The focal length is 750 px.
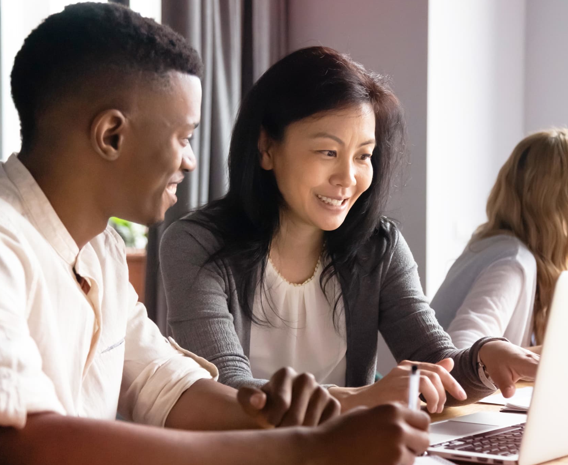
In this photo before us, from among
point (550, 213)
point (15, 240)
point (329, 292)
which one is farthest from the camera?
point (550, 213)

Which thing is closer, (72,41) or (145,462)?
(145,462)

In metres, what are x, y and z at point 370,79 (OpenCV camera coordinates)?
(0.19, -0.33, 1.61)

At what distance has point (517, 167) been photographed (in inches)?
89.1

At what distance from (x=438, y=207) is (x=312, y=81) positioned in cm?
167

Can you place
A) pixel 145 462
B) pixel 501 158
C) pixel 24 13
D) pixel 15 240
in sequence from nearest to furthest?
pixel 145 462 < pixel 15 240 < pixel 24 13 < pixel 501 158

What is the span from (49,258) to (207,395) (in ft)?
1.09

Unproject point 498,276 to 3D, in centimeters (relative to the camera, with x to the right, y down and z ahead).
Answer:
(58, 12, 203)

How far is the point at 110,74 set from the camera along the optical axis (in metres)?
0.92

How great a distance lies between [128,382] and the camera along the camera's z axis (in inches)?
44.8

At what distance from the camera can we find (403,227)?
3.06 metres

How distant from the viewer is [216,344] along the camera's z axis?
140cm

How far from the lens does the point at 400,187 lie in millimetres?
2998

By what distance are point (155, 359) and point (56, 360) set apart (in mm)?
276

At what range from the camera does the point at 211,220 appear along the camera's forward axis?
1636 mm

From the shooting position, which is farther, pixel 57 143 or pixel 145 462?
pixel 57 143

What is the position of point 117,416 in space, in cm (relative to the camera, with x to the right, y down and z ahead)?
(-32, 36, 146)

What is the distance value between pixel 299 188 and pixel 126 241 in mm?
1925

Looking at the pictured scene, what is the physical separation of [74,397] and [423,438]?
47 cm

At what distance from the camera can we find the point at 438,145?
3050 mm

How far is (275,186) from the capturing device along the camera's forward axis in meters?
1.67

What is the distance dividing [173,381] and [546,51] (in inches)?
120
